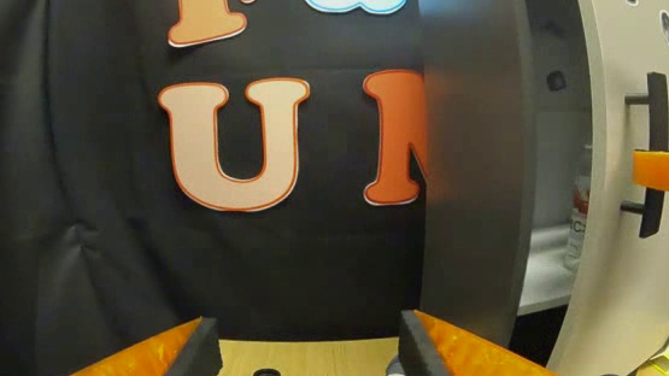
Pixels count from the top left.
Q: Compare the surface at (x=532, y=74) with the surface at (x=287, y=369): which one is closer to the camera?
A: The surface at (x=532, y=74)
Q: The surface at (x=505, y=246) — depth?
A: 38.6 cm
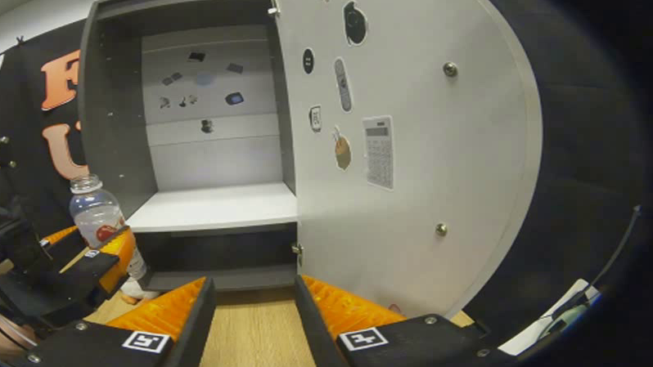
Q: Compare the surface at (x=261, y=244) with the cabinet at pixel (x=184, y=116): which one is closer to the camera?
A: The cabinet at pixel (x=184, y=116)
Q: The surface at (x=193, y=11) — depth?
A: 38.3 cm
